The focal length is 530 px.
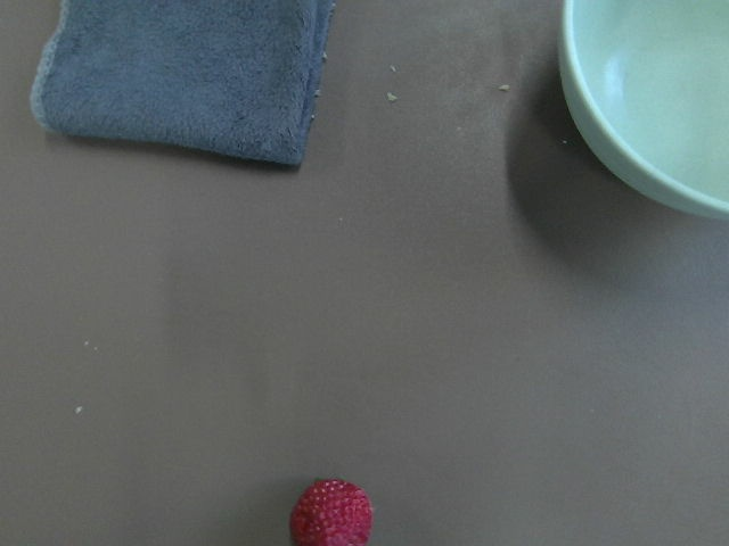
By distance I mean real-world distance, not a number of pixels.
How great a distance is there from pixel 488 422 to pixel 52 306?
20.0cm

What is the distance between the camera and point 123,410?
23.2 cm

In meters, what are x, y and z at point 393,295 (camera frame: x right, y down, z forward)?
(0.012, 0.010, 0.229)

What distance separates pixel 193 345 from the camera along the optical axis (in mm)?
233

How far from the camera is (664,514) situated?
0.211 metres

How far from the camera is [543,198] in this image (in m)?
0.228

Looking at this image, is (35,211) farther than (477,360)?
Yes

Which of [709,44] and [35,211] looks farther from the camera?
[35,211]

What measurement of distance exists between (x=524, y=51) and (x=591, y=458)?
0.178m

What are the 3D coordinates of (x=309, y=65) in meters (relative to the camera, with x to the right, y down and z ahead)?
(-0.025, -0.090, 0.231)

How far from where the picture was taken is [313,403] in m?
0.226

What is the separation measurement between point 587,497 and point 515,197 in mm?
128

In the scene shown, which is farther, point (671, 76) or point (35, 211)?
point (35, 211)

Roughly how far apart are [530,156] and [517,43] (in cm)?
5.2

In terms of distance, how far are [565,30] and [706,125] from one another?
88mm

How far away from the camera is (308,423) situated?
225 millimetres

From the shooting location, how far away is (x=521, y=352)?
22.2cm

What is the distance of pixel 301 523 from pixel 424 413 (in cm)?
6.5

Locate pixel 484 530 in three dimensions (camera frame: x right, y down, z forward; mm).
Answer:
(49, 106, 215)

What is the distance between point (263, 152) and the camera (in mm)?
229

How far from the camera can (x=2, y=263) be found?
9.59 inches
